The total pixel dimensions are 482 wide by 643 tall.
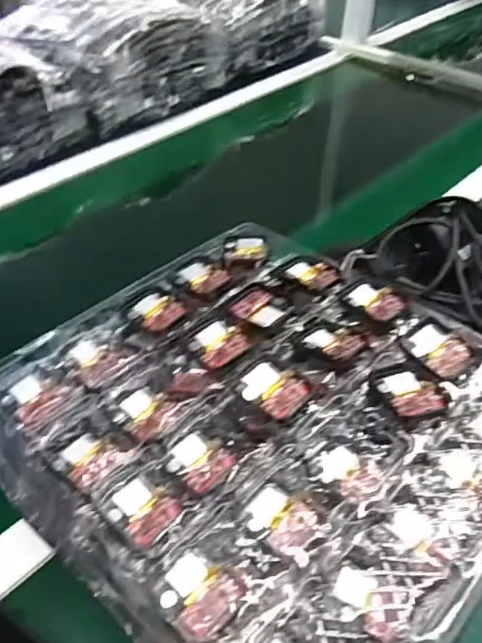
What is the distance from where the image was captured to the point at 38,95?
2.571 feet

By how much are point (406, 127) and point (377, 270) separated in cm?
87.3

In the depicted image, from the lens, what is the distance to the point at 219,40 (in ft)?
3.201

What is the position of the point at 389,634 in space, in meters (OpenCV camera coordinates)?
(0.067, 0.141, 0.231)

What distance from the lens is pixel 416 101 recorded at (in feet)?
3.972

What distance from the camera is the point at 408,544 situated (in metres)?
0.271

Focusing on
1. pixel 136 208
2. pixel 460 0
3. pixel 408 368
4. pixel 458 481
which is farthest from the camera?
pixel 460 0

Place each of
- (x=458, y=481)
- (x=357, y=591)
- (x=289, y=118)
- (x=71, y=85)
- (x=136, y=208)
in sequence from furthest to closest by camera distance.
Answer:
1. (x=289, y=118)
2. (x=136, y=208)
3. (x=71, y=85)
4. (x=458, y=481)
5. (x=357, y=591)

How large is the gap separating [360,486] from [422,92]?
3.586 ft

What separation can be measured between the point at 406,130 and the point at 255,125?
350 millimetres

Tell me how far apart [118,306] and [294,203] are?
1.392 meters

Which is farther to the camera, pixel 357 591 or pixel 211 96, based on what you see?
pixel 211 96

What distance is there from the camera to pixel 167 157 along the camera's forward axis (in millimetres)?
998

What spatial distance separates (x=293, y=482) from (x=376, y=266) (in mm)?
279

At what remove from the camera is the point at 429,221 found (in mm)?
531

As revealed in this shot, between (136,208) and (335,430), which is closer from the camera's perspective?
(335,430)

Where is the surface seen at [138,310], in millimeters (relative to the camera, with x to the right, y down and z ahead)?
(-69, -6, 377)

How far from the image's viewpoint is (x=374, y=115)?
127.8 centimetres

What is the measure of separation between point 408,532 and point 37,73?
0.763 m

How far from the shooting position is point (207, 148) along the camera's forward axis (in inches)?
42.33

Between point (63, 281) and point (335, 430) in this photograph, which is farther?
point (63, 281)

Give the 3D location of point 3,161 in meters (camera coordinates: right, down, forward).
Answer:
(-0.321, -0.210, 0.777)

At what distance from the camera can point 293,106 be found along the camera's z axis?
1237 mm
